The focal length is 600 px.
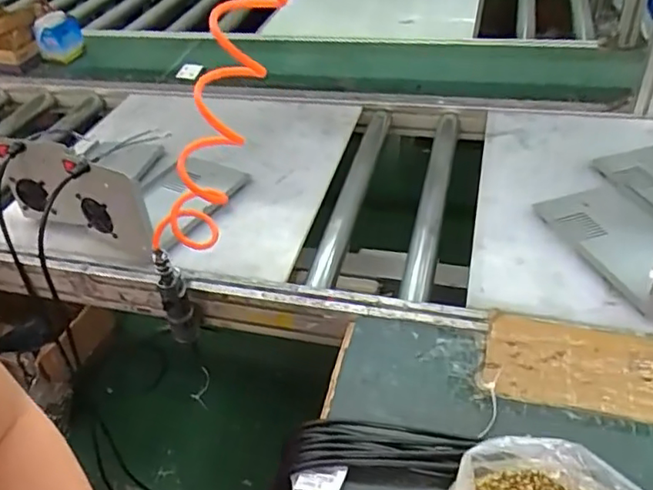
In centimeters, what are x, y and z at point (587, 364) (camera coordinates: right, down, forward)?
(32.8, 15.0, 77.5)

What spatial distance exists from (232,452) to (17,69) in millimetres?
1132

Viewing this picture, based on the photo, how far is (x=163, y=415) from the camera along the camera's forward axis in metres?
1.629

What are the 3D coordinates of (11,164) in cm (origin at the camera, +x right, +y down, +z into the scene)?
(-52.0, -13.3, 97.0)

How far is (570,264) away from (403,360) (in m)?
0.296

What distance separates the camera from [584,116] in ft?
4.203

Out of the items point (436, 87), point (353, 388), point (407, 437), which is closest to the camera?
point (407, 437)

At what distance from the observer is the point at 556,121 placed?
126.0 centimetres

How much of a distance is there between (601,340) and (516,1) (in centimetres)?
174.4

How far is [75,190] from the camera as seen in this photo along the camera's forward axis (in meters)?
0.951

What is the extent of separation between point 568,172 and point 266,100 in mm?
691

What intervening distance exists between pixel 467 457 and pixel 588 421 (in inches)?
10.60

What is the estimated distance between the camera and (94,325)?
1.711 metres

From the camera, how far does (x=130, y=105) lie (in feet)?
4.616

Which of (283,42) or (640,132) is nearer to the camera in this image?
(640,132)

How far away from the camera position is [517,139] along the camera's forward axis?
46.16 inches

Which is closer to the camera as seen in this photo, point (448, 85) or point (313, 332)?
point (313, 332)

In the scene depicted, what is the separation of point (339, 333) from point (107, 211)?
0.413 metres

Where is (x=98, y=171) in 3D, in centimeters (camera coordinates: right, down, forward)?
(-33.8, -10.9, 87.6)

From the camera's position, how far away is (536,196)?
1.056 meters

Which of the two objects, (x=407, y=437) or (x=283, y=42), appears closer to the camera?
(x=407, y=437)

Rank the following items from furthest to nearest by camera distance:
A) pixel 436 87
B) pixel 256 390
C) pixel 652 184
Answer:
1. pixel 256 390
2. pixel 436 87
3. pixel 652 184

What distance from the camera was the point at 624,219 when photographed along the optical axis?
990 mm
